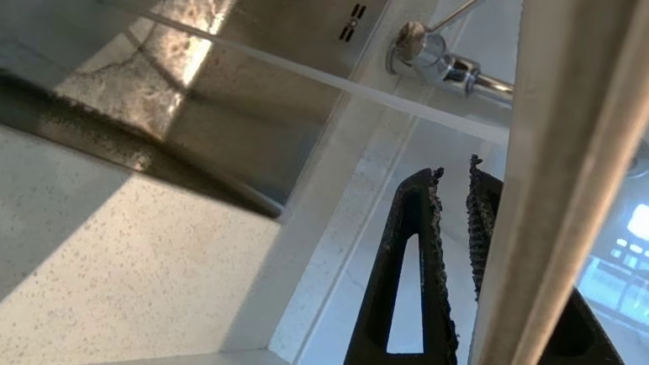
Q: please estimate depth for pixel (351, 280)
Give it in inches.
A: 24.9in.
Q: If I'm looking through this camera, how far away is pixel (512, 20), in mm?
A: 667mm.
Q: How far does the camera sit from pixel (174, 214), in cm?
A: 43.0cm.
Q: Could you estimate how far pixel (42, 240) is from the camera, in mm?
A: 349mm.
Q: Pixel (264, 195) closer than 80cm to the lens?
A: Yes.
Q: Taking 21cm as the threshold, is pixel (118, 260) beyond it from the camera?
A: Yes.
